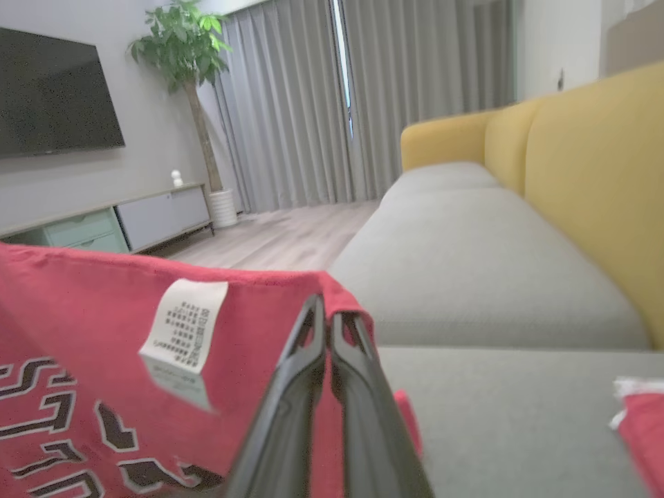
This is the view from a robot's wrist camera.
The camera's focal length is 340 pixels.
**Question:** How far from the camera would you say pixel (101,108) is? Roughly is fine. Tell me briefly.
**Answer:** The camera is separated from pixel (101,108) by 243 cm.

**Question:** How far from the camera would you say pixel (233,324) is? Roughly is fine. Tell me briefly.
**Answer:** The camera is separated from pixel (233,324) by 14 cm.

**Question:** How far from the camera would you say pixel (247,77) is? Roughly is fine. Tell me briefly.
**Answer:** The camera is separated from pixel (247,77) by 366 cm.

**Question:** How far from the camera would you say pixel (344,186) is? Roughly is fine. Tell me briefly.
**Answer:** The camera is separated from pixel (344,186) by 370 cm.

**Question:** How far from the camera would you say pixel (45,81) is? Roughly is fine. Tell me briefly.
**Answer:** The camera is separated from pixel (45,81) by 207 cm.

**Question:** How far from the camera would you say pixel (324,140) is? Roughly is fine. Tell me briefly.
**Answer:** The camera is separated from pixel (324,140) by 363 cm.

